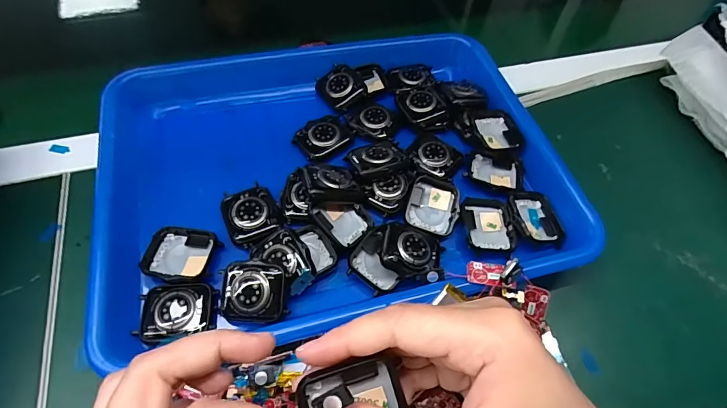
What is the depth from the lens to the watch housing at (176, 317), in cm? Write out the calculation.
Edges: (140, 314), (217, 314)
Physical size across the view ≈ 4.6 cm
Size in pixels = 217 - 140 = 77 px
Focal length ≈ 410 px
Depth = focal length * physical size / size in pixels = 410 * 4.6 / 77 = 24.5 cm
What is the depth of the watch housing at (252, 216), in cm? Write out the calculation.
Edges: (225, 194), (251, 246)
Physical size across the view ≈ 4.1 cm
Size in pixels = sqrt((251 - 225)^2 + (246 - 194)^2) = 58 px
Depth = focal length * physical size / size in pixels = 410 * 4.1 / 58 = 29.0 cm
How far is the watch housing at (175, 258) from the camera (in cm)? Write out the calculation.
Edges: (148, 245), (222, 245)
Physical size across the view ≈ 4.9 cm
Size in pixels = 222 - 148 = 74 px
Depth = focal length * physical size / size in pixels = 410 * 4.9 / 74 = 27.1 cm
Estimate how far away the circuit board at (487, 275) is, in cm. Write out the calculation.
Edges: (466, 265), (503, 270)
Physical size across the view ≈ 2.3 cm
Size in pixels = sqrt((503 - 466)^2 + (270 - 265)^2) = 37 px
Depth = focal length * physical size / size in pixels = 410 * 2.3 / 37 = 25.5 cm
